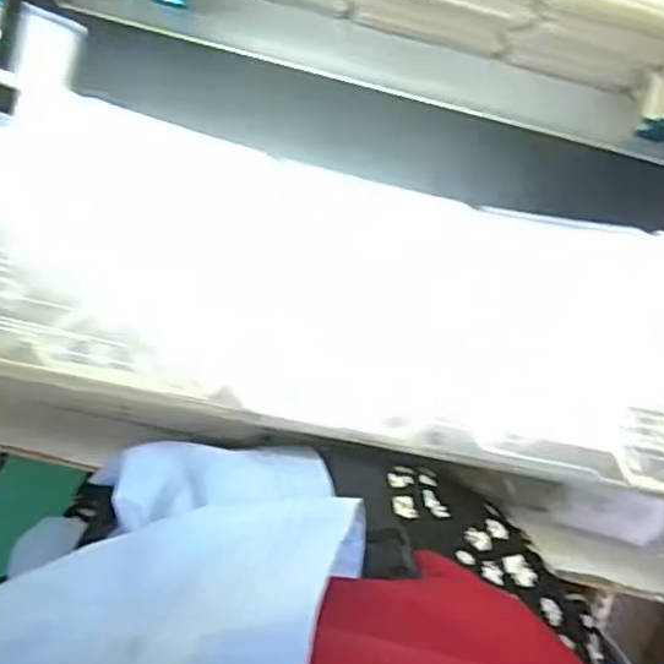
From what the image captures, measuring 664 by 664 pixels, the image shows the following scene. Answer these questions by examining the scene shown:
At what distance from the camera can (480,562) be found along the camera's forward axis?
14.16 inches

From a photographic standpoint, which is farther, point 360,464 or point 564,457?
point 360,464

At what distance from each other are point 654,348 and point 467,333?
90 millimetres

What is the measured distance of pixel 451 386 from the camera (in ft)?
1.199

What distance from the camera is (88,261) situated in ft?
1.121

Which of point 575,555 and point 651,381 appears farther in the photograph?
point 575,555

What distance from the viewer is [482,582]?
344mm

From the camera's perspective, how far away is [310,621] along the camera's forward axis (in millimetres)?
193

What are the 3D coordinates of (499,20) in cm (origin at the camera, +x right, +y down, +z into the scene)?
(9.9, -18.4, 43.4)

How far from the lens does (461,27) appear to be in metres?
0.449

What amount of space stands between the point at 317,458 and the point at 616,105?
1.029 ft

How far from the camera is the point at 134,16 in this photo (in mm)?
490

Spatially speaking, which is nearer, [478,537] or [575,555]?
[478,537]

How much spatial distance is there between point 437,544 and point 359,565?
5.5cm

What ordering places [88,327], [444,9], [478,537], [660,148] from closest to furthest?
1. [88,327]
2. [478,537]
3. [444,9]
4. [660,148]

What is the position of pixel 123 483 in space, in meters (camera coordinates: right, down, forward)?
(-0.116, 0.084, 0.412)

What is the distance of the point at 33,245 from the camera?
335mm

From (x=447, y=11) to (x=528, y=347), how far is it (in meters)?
0.211

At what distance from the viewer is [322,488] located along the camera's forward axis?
0.375 metres

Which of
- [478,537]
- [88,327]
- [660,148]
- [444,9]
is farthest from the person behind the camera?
[660,148]

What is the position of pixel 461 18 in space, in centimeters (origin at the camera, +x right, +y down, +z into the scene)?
(7.8, -18.8, 44.1)

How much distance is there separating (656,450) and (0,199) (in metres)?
0.322

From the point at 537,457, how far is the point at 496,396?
3.6cm
